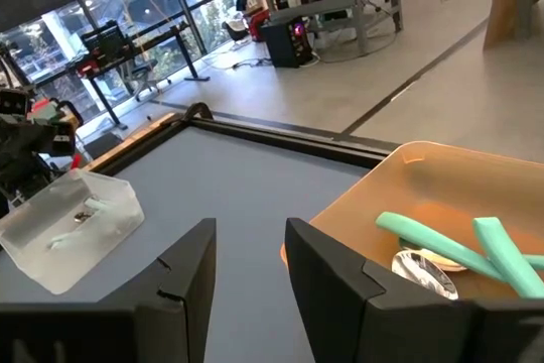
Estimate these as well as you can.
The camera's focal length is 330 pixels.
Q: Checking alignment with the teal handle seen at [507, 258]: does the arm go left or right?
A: Right for the teal handle seen at [507, 258].
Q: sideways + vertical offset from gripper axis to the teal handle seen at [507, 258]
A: Go 18.9 cm right and 7.6 cm down.
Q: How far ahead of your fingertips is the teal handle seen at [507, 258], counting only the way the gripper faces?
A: Around 10.1 cm forward.
